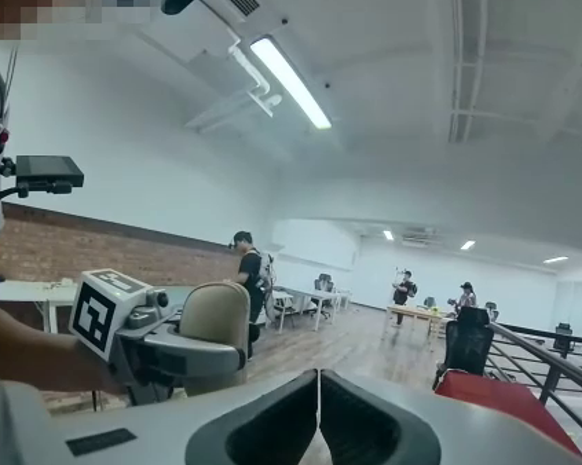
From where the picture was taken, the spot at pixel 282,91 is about 93 inches away.
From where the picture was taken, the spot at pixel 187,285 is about 110 inches away.
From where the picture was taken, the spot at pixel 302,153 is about 149 inches away.
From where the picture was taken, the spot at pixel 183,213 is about 105 inches away.
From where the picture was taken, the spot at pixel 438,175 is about 97 inches away.
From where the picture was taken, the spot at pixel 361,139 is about 124 inches away.
